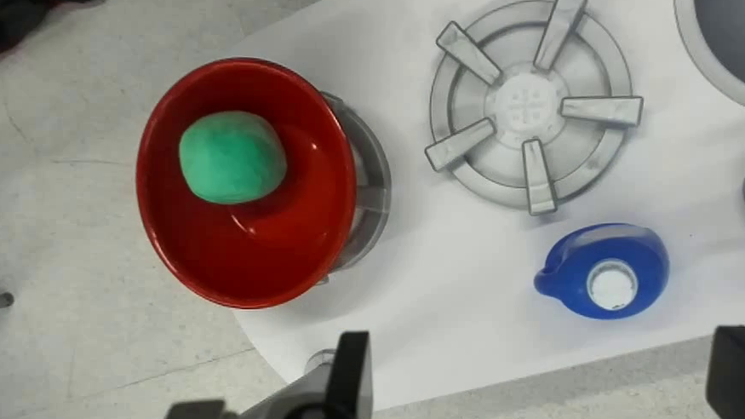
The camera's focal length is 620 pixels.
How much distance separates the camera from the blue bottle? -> It's roughly 0.293 m from the lens.
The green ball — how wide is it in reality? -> Looks like 0.065 m.
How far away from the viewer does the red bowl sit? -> 0.457 m, roughly.
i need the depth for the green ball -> The camera is 0.396 m from the green ball.
